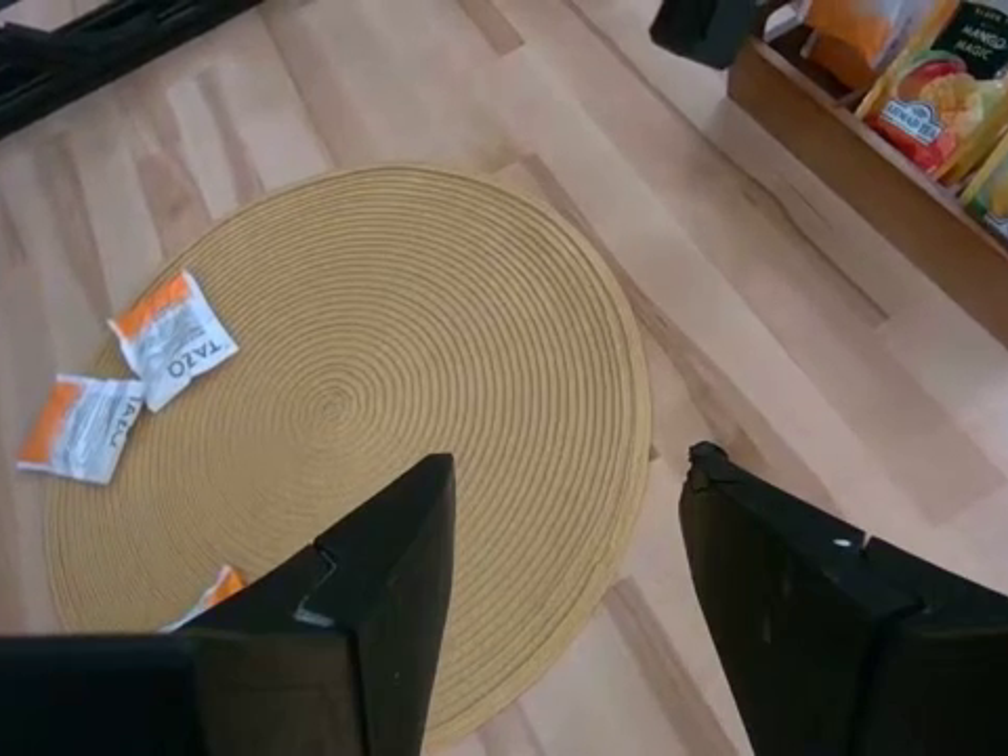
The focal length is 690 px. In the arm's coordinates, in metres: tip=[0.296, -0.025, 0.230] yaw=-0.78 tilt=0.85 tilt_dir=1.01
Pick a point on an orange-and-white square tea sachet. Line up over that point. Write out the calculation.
Orange-and-white square tea sachet: pixel (175, 339)
Going straight down, the gripper lands at: (662, 636)
Offset right in the picture ≈ -0.288 m
Offset up in the picture ≈ 0.183 m
Picture right, in the arm's axes = (cos(yaw), sin(yaw)) = (cos(-0.78), sin(-0.78)) = (0.711, -0.703)
Picture up, in the arm's axes = (-sin(yaw), cos(yaw)) = (0.703, 0.711)
Move = offset right × picture right + offset up × picture up = -0.288 × (0.711, -0.703) + 0.183 × (0.703, 0.711) = (-0.076, 0.333) m
Goal = tip + move = (0.296, -0.025) + (-0.076, 0.333) = (0.220, 0.308) m
Length of the move = √((-0.076)² + 0.333²) = 0.342 m
Already lined up (within 0.02 m)? 0.342 ≥ 0.02, so no
